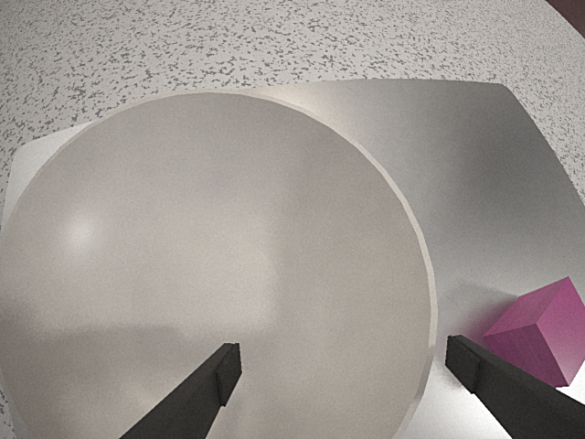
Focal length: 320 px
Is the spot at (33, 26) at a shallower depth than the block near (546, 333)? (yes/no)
no
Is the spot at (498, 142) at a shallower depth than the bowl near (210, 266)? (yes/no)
no
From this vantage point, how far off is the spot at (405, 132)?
21.3 cm
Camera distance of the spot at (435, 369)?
14.3 cm
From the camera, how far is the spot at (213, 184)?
16.3 cm
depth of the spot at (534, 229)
19.1 cm
